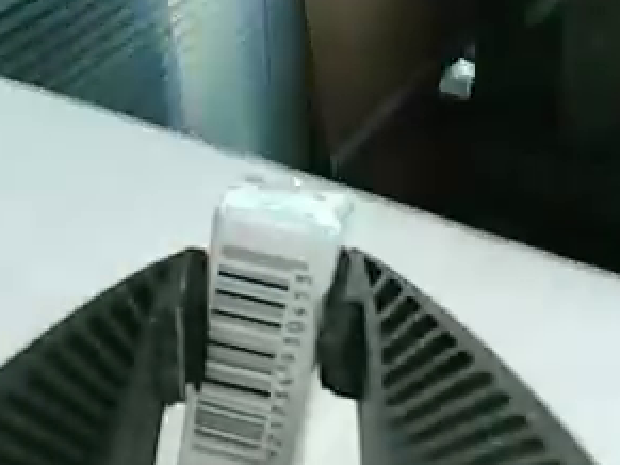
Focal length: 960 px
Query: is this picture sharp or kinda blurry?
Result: kinda blurry
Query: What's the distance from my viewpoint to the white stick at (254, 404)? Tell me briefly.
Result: 5.6 inches from the camera.
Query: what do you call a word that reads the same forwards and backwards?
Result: it's called a palindrome.
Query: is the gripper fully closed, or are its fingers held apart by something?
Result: held apart, gripping an object
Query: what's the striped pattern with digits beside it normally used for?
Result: scanning to identify a product
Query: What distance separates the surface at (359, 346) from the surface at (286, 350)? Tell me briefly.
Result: Estimated: 0.7 inches.
